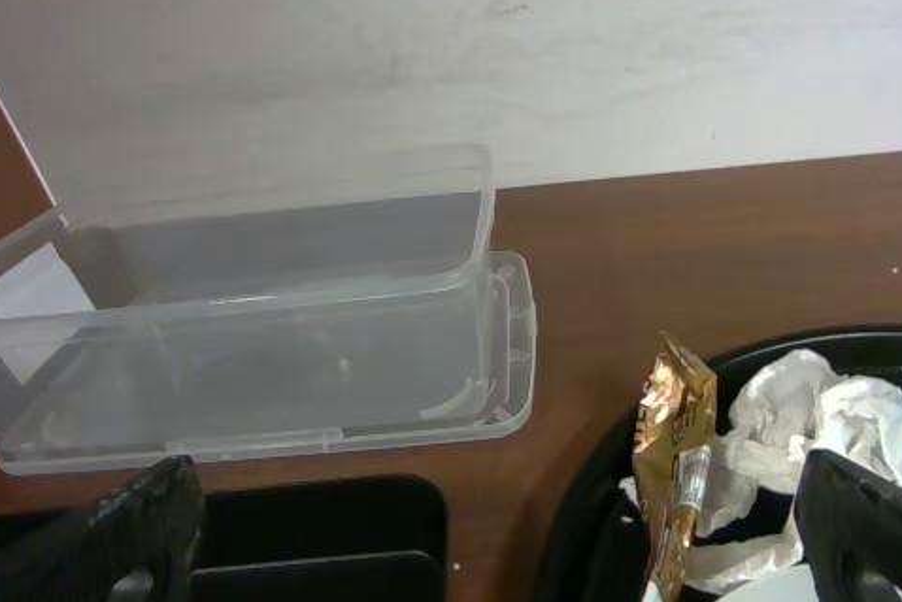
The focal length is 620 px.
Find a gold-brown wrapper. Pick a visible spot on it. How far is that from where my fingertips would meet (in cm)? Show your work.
Where the fingertips would meet: pixel (500, 486), depth ~ 9.5 cm
Gold-brown wrapper: pixel (678, 408), depth ~ 27.5 cm
Ahead = object depth - fingertip depth = 27.5 - 9.5 = 18.0 cm
Right of the fingertips ~ 7.8 cm
Down from the fingertips ~ 2.9 cm
Total distance = sqrt(ahead**2 + right**2 + down**2) = sqrt(18.0**2 + 7.8**2 + 2.9**2) = 19.8 cm
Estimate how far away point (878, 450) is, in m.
0.23
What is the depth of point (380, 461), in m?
0.33
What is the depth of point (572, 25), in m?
0.55
